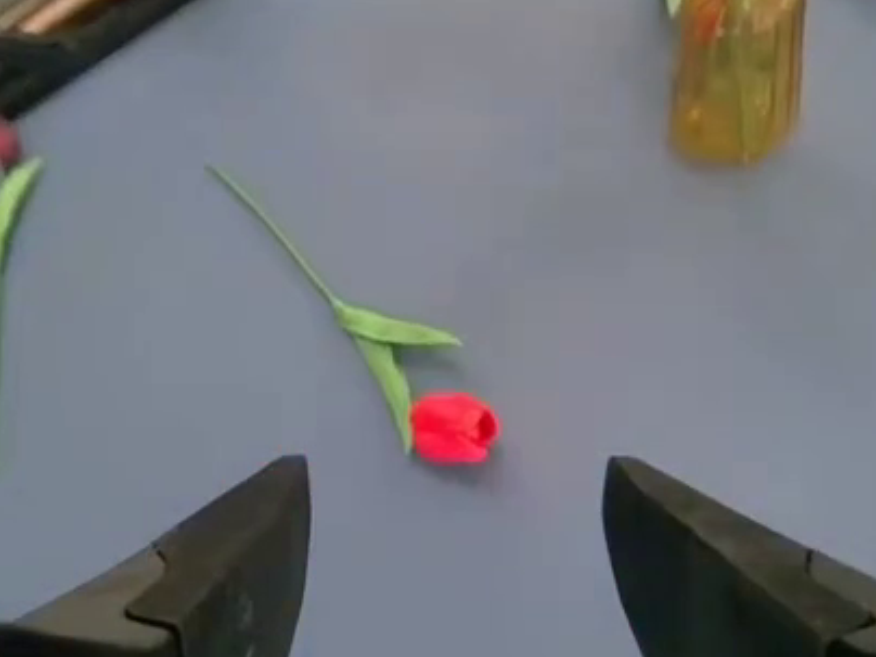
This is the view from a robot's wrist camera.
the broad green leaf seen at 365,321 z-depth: 41.1 cm
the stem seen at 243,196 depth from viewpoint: 50.5 cm
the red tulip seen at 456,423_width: 4.3 cm
